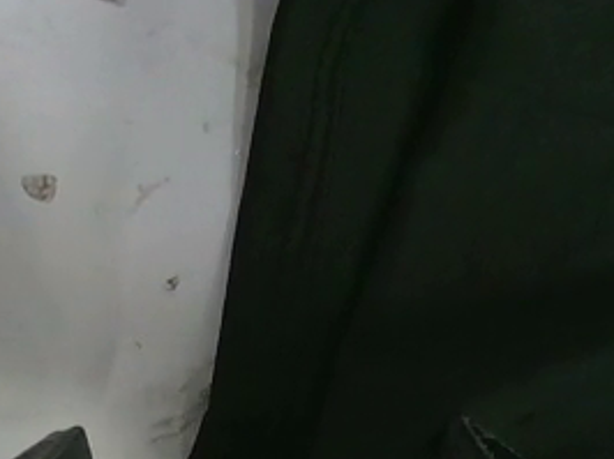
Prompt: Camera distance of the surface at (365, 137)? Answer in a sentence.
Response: The distance from the camera to the surface at (365, 137) is 6.1 inches.

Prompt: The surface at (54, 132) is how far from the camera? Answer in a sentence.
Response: The photo places the surface at (54, 132) at a depth of 5.7 inches.

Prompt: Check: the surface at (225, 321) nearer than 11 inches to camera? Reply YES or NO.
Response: YES

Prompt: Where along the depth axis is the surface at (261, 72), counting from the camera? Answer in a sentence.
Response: Measured from the camera, the surface at (261, 72) is 6.0 inches away.

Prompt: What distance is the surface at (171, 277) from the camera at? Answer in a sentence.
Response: The depth at the surface at (171, 277) is 6.1 inches.

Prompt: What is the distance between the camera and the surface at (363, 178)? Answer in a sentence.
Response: The distance from the camera to the surface at (363, 178) is 6.2 inches.

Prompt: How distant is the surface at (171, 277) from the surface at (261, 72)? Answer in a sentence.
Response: Between the surface at (261, 72) and the surface at (171, 277), the distance is 1.5 inches.

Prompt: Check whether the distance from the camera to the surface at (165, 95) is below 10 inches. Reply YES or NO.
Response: YES

